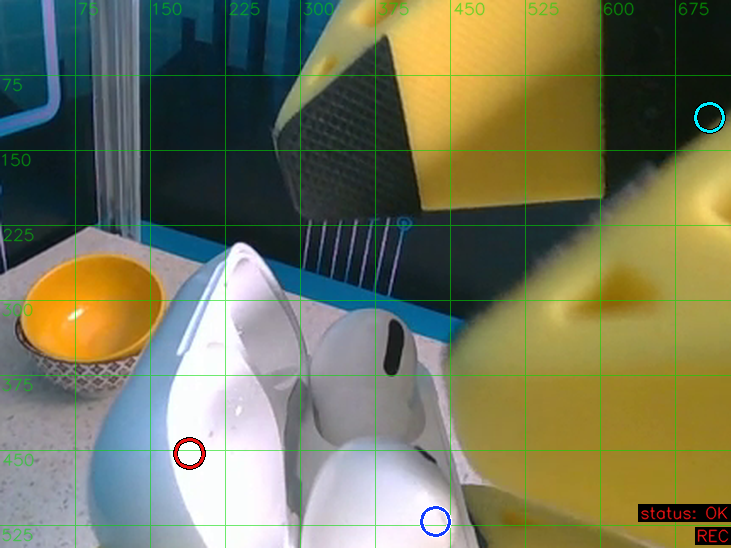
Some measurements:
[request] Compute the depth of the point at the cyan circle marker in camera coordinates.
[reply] 12.2 cm, roughly.
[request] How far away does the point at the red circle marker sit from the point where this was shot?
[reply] 5.3 cm from the camera.
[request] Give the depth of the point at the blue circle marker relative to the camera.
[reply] Looks like 6.1 cm.
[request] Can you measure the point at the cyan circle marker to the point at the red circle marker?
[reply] Roughly 11.3 cm.
